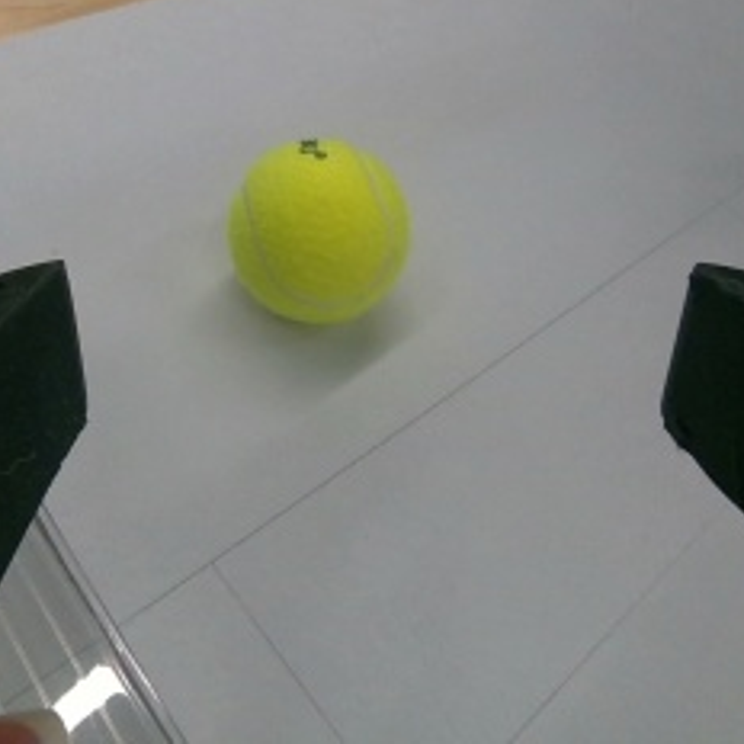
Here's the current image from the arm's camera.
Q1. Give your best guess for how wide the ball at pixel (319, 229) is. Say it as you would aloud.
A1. six centimetres

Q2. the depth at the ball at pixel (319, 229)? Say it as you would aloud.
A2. twenty-three centimetres

